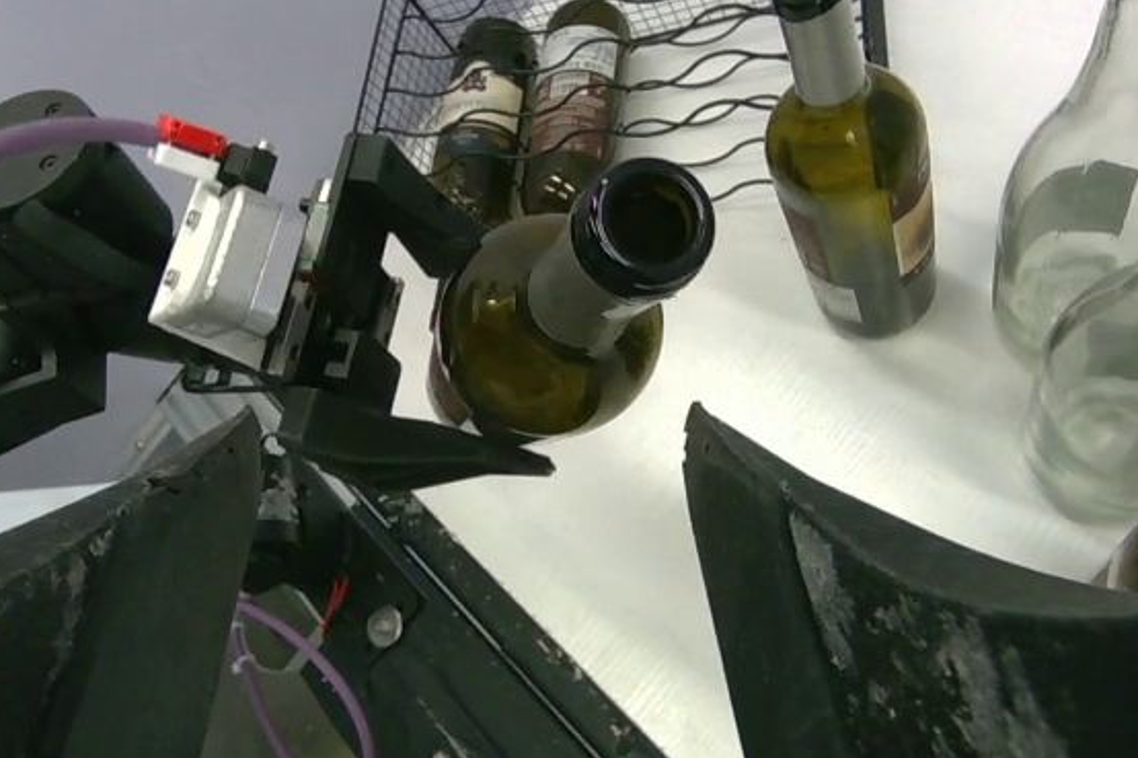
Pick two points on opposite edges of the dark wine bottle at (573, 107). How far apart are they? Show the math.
Physical size ≈ 6.3 cm
Edges: (535, 102), (615, 114)
Size in pixels = √((615 − 535)² + (114 − 102)²) = 81 px
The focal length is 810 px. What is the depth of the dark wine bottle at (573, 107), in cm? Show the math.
Depth = focal length × physical size ÷ size in pixels = 810 × 6.3 ÷ 81 = 63.0 cm
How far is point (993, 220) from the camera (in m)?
0.521
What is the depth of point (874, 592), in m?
0.076
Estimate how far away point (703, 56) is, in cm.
68.2
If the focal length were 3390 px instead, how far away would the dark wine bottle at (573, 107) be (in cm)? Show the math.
Depth = focal length × physical size ÷ size in pixels = 3390 × 6.3 ÷ 81 = 263.7 cm
